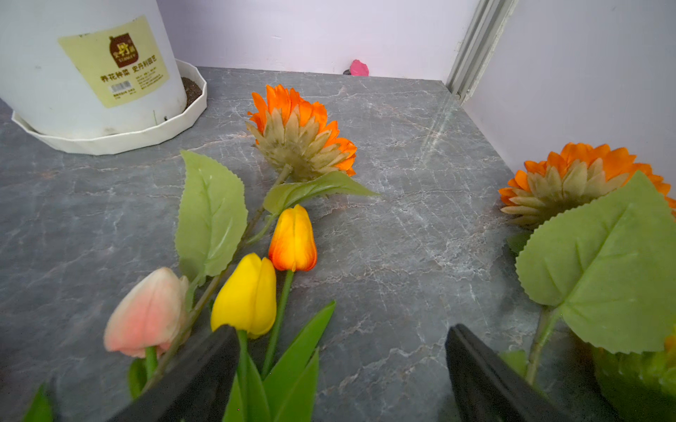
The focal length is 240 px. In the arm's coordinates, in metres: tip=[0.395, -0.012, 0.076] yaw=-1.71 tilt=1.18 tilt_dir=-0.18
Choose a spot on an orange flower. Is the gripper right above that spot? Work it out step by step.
Orange flower: pixel (296, 139)
Spot straight below the gripper: (330, 367)
Gap right in the picture ~ -0.034 m
Gap up in the picture ~ 0.129 m
Picture right, in the arm's axes = (cos(yaw), sin(yaw)) = (cos(-1.71), sin(-1.71)) = (-0.139, -0.990)
Picture up, in the arm's axes = (-sin(yaw), cos(yaw)) = (0.990, -0.139)
Move = gap right * picture right + gap up * picture up = -0.034 * (-0.139, -0.990) + 0.129 * (0.990, -0.139) = (0.132, 0.016) m
Target = tip + move = (0.395, -0.012) + (0.132, 0.016) = (0.527, 0.004) m
Distance to move = sqrt(0.132**2 + 0.016**2) = 0.133 m
Lined up (within 0.02 m)? 0.133 >= 0.02, so no
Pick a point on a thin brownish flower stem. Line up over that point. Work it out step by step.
Thin brownish flower stem: pixel (214, 283)
Spot straight below the gripper: (330, 367)
Gap right in the picture ~ -0.075 m
Gap up in the picture ~ 0.037 m
Picture right, in the arm's axes = (cos(yaw), sin(yaw)) = (cos(-1.71), sin(-1.71)) = (-0.139, -0.990)
Picture up, in the arm's axes = (-sin(yaw), cos(yaw)) = (0.990, -0.139)
Move = gap right * picture right + gap up * picture up = -0.075 * (-0.139, -0.990) + 0.037 * (0.990, -0.139) = (0.047, 0.069) m
Target = tip + move = (0.395, -0.012) + (0.047, 0.069) = (0.442, 0.057) m
Distance to move = sqrt(0.047**2 + 0.069**2) = 0.083 m
Lined up already (within 0.02 m)? 0.083 >= 0.02, so no
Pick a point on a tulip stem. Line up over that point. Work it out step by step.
Tulip stem: pixel (289, 273)
Spot straight below the gripper: (330, 367)
Gap right in the picture ~ -0.030 m
Gap up in the picture ~ 0.047 m
Picture right, in the arm's axes = (cos(yaw), sin(yaw)) = (cos(-1.71), sin(-1.71)) = (-0.139, -0.990)
Picture up, in the arm's axes = (-sin(yaw), cos(yaw)) = (0.990, -0.139)
Move = gap right * picture right + gap up * picture up = -0.030 * (-0.139, -0.990) + 0.047 * (0.990, -0.139) = (0.051, 0.023) m
Target = tip + move = (0.395, -0.012) + (0.051, 0.023) = (0.446, 0.011) m
Distance to move = sqrt(0.051**2 + 0.023**2) = 0.056 m
Lined up already (within 0.02 m)? 0.056 >= 0.02, so no
